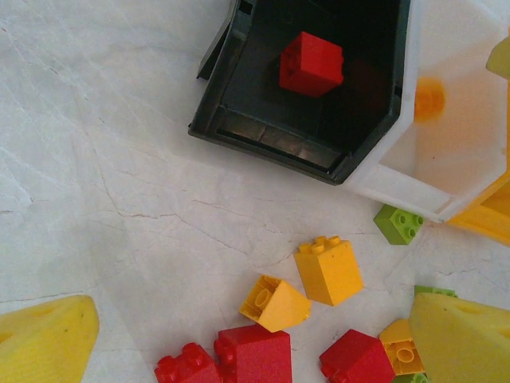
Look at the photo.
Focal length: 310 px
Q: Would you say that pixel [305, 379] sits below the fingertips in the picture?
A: Yes.
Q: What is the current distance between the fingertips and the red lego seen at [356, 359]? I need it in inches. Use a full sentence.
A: The red lego seen at [356, 359] is located 6.9 in from the end effector's fingertips.
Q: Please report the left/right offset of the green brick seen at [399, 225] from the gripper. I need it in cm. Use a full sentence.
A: To be in line with the green brick seen at [399, 225], the fingertips should slide 13.1 cm to the right.
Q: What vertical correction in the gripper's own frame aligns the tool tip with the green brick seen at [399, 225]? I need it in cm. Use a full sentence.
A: The up/down move of the end effector in its own frame that lines it up with the green brick seen at [399, 225] is 7.4 cm down.
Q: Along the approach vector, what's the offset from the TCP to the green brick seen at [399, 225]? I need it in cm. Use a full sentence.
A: In the pointing direction, the distance still to close between the jaws and the green brick seen at [399, 225] is 16.5 cm.
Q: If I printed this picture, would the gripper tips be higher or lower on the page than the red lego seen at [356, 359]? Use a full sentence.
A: The gripper tips are higher in the picture.
